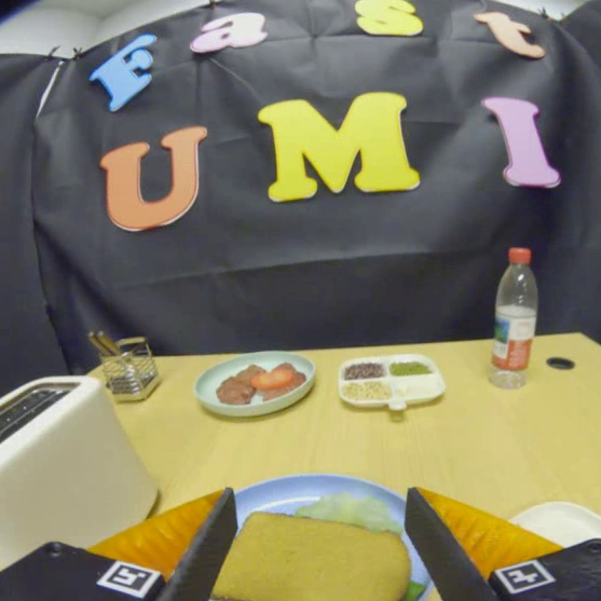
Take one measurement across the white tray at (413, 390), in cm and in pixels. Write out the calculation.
Actual size ≈ 16.5 cm
Opposite edges: (337, 382), (444, 382)
Size in the image = 444 − 337 = 107 px
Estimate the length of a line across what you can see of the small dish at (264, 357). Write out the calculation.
Actual size ≈ 19.8 cm
Opposite edges: (196, 394), (314, 374)
Size in the image = √((314 − 196)² + (394 − 374)²) = 120 px
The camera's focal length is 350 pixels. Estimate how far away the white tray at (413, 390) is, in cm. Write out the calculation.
Depth = focal length × actual size ÷ size in the image = 350 × 16.5 ÷ 107 = 54.0 cm
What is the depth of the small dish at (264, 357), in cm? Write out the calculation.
Depth = focal length × actual size ÷ size in the image = 350 × 19.8 ÷ 120 = 57.8 cm
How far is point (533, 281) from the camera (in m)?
0.425
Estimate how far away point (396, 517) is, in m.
0.249
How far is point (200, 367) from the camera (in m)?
0.697
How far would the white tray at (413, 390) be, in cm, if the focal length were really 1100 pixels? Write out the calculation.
Depth = focal length × actual size ÷ size in the image = 1100 × 16.5 ÷ 107 = 169.6 cm
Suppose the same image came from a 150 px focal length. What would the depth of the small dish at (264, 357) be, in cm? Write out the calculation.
Depth = focal length × actual size ÷ size in the image = 150 × 19.8 ÷ 120 = 24.8 cm
